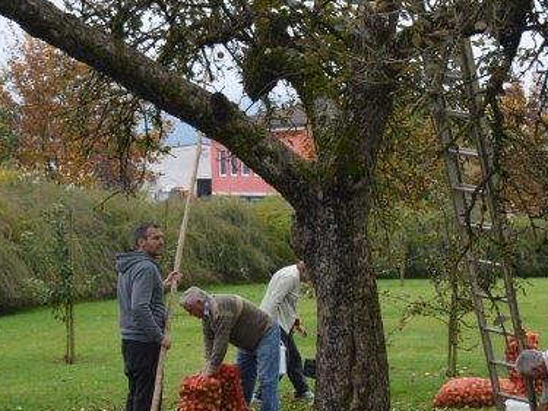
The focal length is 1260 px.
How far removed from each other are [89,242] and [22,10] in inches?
793

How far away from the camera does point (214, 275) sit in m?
32.1

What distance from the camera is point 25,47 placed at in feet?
138

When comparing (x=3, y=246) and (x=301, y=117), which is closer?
(x=301, y=117)

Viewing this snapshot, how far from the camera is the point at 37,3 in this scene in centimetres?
852

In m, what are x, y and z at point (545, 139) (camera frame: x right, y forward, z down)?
(2.07, 9.51, -0.51)

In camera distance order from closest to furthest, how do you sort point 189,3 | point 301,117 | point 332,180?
point 332,180 < point 189,3 < point 301,117

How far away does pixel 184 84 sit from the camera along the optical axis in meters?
8.45

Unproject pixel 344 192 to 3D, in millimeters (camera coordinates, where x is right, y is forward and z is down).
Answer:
(469, 8451, -88)

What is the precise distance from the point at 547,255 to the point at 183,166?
5761cm

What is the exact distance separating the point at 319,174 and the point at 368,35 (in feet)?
4.70

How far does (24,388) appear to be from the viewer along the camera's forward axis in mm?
15939

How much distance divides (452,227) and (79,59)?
5.15m

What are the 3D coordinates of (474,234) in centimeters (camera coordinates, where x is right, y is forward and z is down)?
(148, 927, 21)

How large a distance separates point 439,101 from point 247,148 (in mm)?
1961

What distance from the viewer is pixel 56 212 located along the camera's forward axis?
23.1 metres

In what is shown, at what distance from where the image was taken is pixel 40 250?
19253mm

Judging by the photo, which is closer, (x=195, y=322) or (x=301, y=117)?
(x=301, y=117)

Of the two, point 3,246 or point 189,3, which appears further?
point 3,246

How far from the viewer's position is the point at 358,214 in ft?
27.9

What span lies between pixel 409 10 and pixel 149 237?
3.90m

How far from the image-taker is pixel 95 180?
3991 centimetres

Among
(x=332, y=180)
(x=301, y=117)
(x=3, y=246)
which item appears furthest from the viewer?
(x=3, y=246)
